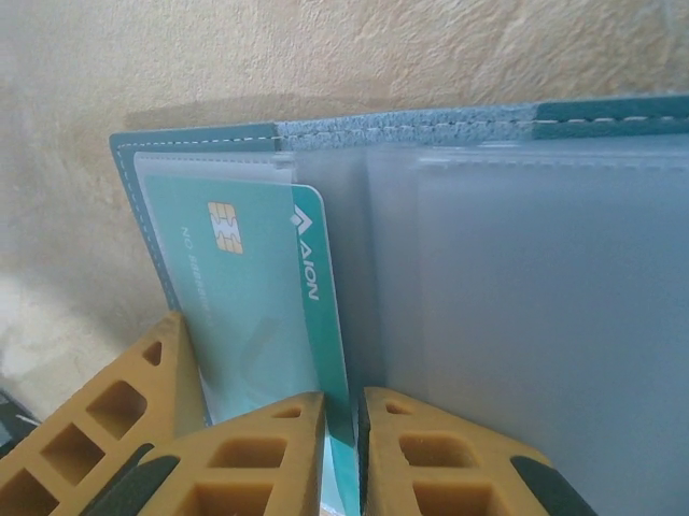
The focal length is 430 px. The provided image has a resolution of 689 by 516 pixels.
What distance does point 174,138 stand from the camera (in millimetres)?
98

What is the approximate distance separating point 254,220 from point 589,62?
61mm

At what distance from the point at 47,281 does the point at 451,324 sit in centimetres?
18.7

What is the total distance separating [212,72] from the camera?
0.293 feet

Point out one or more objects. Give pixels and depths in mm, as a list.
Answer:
- open card holder (517, 302): 63 mm
- teal credit card (253, 291): 94 mm

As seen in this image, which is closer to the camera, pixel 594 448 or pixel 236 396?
pixel 594 448

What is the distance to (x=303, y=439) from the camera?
6.9cm

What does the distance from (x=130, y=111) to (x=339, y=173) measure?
0.070 m

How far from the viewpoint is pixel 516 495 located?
0.181 ft

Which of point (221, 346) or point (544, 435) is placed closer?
point (544, 435)

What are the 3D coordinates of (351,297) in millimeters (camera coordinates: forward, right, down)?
(83, 2, 8)

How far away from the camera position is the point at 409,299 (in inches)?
2.97

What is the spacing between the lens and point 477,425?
0.075 meters

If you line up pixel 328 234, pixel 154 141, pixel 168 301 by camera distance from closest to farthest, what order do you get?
pixel 328 234 < pixel 154 141 < pixel 168 301

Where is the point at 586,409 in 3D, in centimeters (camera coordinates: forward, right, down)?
(6.3, 3.7, 2.3)

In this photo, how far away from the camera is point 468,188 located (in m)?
0.061

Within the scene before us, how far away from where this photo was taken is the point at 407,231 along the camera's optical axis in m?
0.070
